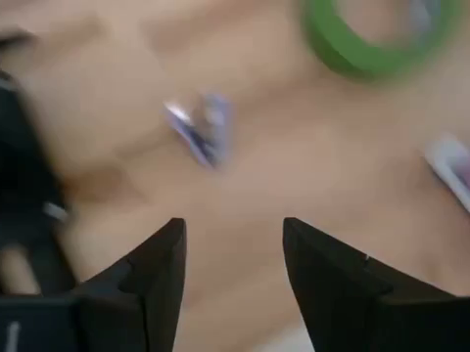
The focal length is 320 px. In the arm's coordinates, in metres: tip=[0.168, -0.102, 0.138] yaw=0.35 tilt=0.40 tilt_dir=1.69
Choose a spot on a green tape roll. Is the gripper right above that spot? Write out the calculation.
Green tape roll: pixel (358, 59)
Going straight down, the gripper lands at: (203, 210)
Offset right in the image ≈ 0.124 m
Offset up in the image ≈ 0.122 m
Image right, in the arm's axes = (cos(yaw), sin(yaw)) = (cos(0.35), sin(0.35)) = (0.939, 0.343)
Image up, in the arm's axes = (-sin(yaw), cos(yaw)) = (-0.343, 0.939)
Move = offset right × image right + offset up × image up = 0.124 × (0.939, 0.343) + 0.122 × (-0.343, 0.939) = (0.075, 0.157) m
New position = tip + move = (0.168, -0.102) + (0.075, 0.157) = (0.243, 0.055) m
Length of the move = √(0.075² + 0.157²) = 0.174 m
Lined up (within 0.02 m)? 0.174 ≥ 0.02, so no
